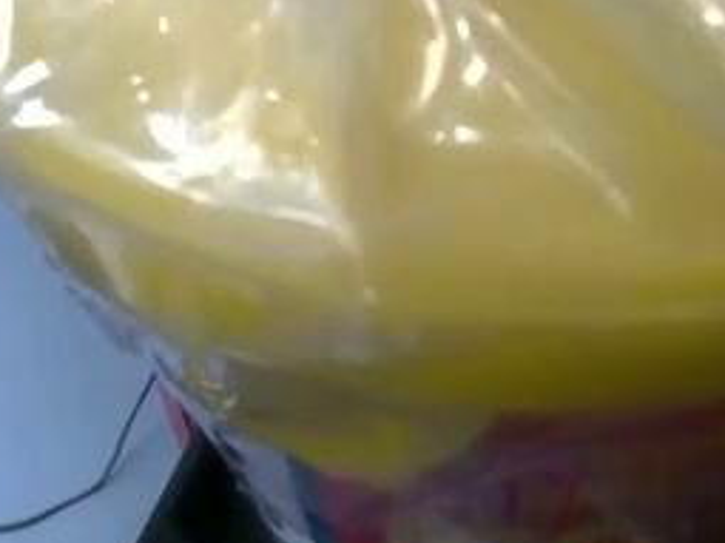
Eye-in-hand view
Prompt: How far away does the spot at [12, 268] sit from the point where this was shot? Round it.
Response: 1.4 metres

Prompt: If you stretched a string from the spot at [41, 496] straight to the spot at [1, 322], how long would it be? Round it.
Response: 0.3 metres

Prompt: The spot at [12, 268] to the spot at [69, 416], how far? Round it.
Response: 0.3 metres

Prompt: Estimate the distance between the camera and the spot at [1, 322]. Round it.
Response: 1.4 metres

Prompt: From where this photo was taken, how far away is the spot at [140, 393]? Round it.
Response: 1.3 metres

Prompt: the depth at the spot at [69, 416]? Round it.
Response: 1.3 metres

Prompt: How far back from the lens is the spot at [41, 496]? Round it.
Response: 1.2 metres

